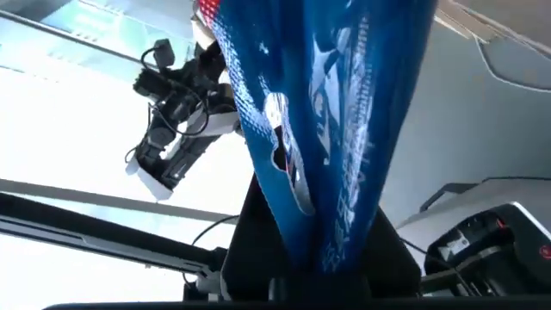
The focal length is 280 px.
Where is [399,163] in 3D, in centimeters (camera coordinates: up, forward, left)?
(-4.7, 130.7, -57.5)

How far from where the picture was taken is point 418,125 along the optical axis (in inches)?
49.36

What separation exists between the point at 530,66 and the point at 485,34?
19.5cm

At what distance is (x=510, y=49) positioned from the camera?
3.173 ft

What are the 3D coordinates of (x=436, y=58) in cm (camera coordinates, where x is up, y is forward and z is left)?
(42.5, 125.2, -71.8)

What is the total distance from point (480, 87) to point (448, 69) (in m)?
0.192

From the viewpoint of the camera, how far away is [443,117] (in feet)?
3.741

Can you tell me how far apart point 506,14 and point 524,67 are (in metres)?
0.182

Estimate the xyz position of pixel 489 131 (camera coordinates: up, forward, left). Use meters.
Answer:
(0.075, 0.962, -0.736)

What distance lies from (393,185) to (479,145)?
40.7cm

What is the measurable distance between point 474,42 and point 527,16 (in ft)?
0.851

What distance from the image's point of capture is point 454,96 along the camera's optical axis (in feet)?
3.680

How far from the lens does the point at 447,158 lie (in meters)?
1.083

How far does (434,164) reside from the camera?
1130 millimetres

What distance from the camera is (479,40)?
40.70 inches

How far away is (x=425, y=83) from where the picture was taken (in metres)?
1.269

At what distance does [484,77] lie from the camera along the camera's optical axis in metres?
1.024
